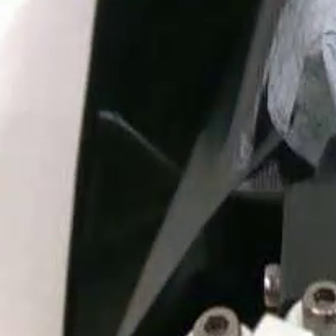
**Question:** How far does the camera sit from point (57, 7) (mm)? Just the number.
**Answer:** 289

**Question:** How far does the camera sit from point (199, 98) (mm)? Just the number.
**Answer:** 277

**Question:** How far does the camera sit from point (44, 199) (mm)? Just the number.
**Answer:** 336

**Question:** How far does the camera sit from point (0, 46) (mm)? Just the number.
**Answer:** 293

**Question:** How far does the camera sit from point (159, 61) (mm)? Just the number.
**Answer:** 270

**Question:** How far does the camera sit from point (197, 77) (mm)? Just the number.
**Answer:** 273

**Question:** Is point (310, 310) less than 40 mm away from where the picture was taken?
**Answer:** no

